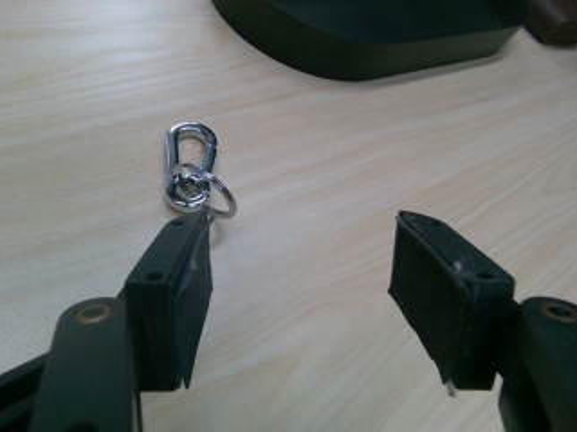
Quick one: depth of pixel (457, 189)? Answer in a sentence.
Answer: The range from the camera to pixel (457, 189) is 23cm.
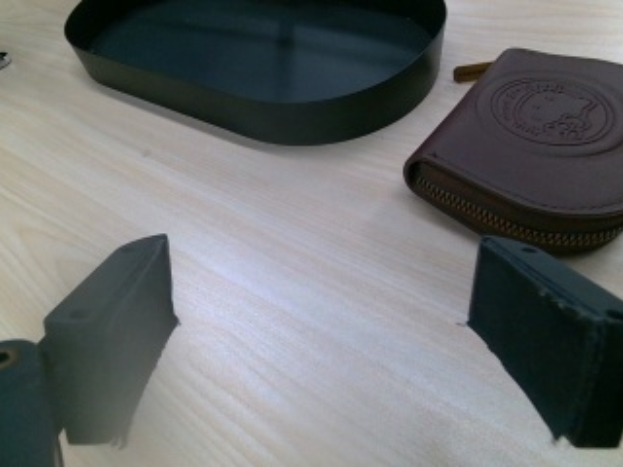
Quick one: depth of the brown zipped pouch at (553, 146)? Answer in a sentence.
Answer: The range from the camera to the brown zipped pouch at (553, 146) is 18cm.
